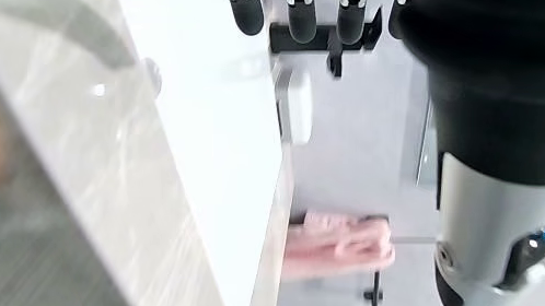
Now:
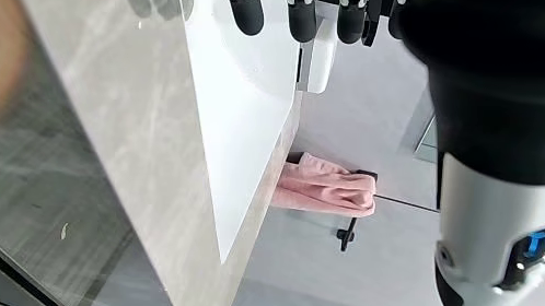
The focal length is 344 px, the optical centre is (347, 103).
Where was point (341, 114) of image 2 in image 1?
[335, 160]
